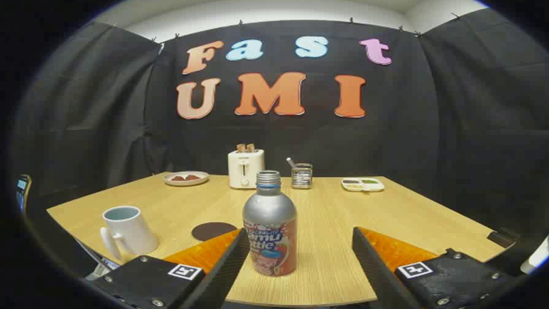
**Estimate the camera's range to the point at 313,217.
Options: 0.45 m | 0.93 m | 0.11 m | 0.22 m**
0.45 m

**Not the pixel distance, the real one: how far is the point at 208,70 from the table at pixel 418,213?
Options: 0.65 m | 1.97 m | 1.14 m**
1.14 m

**Can you tell how far the table at pixel 418,213 is from the camera?
Options: 0.18 m | 0.61 m | 0.27 m | 0.40 m**
0.40 m

**Less than 0.6 m from the camera: is that where the point at 208,70 is?
Options: Yes | No**
No

**Between the point at 313,217 and the point at 211,157, how far is it?
Options: 0.33 m | 0.69 m | 1.47 m**
0.69 m

**Estimate the camera's range to the point at 371,169.
Options: 0.90 m | 0.60 m**
0.90 m

**What's the camera depth reading for the point at 183,38?
Options: 0.93 m | 1.36 m**
0.93 m

**What's the camera depth reading for the point at 219,148?
Options: 1.81 m | 0.98 m**
0.98 m

